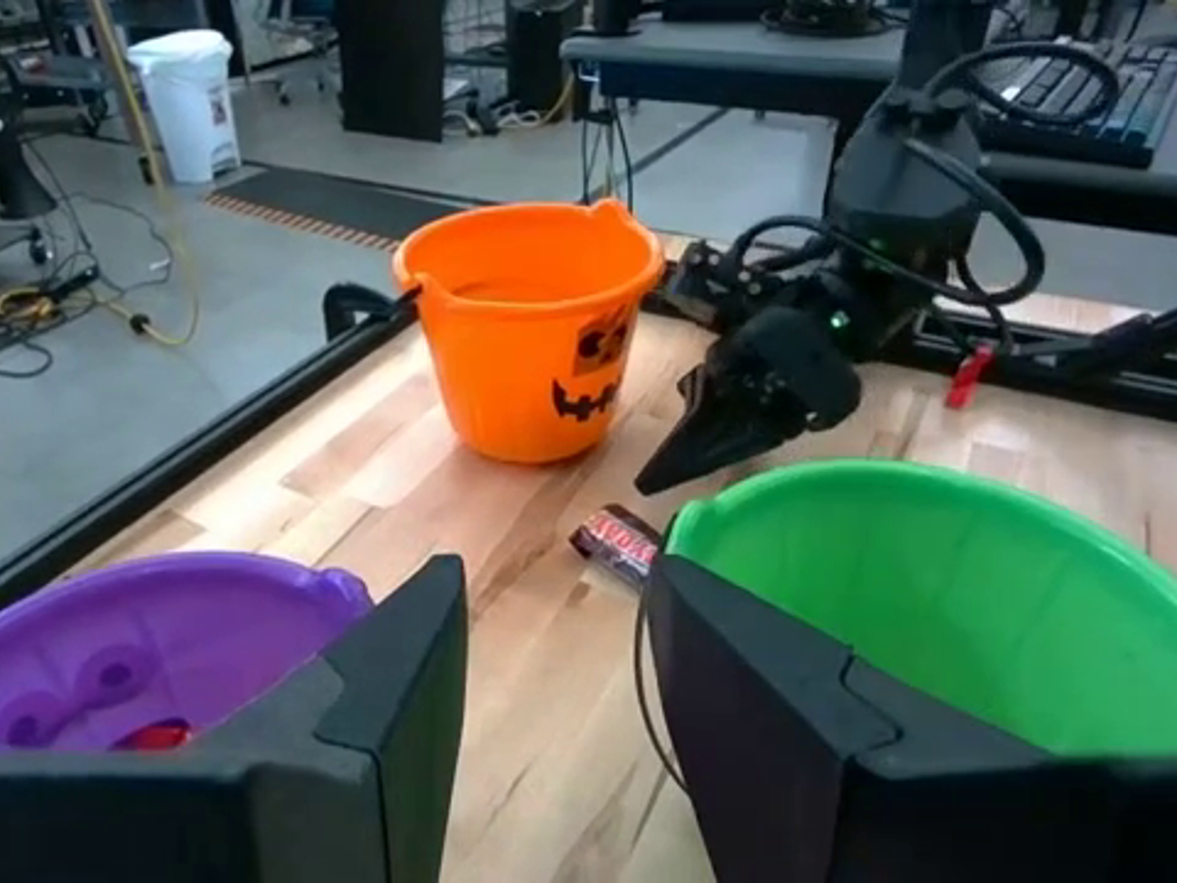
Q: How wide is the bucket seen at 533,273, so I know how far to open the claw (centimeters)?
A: 14.4
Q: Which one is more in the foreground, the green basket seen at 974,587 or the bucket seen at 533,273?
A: green basket
